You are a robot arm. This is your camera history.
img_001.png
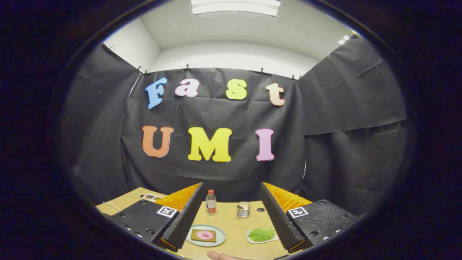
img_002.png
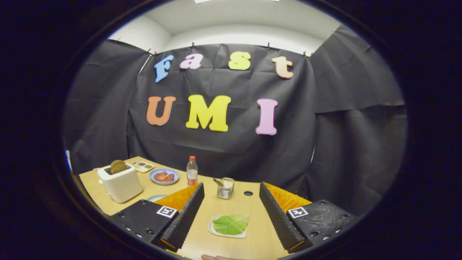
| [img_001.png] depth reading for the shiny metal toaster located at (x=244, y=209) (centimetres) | 53.1 |
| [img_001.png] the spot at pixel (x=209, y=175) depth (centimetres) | 87.3 |
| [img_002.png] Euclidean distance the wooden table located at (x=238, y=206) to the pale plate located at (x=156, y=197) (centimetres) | 39.6 |
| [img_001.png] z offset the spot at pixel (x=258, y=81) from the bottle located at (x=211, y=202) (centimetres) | 52.5 |
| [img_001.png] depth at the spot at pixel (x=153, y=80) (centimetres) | 89.1 |
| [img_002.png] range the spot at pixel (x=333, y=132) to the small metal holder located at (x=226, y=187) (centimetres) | 78.7 |
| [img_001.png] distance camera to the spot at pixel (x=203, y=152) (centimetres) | 89.8 |
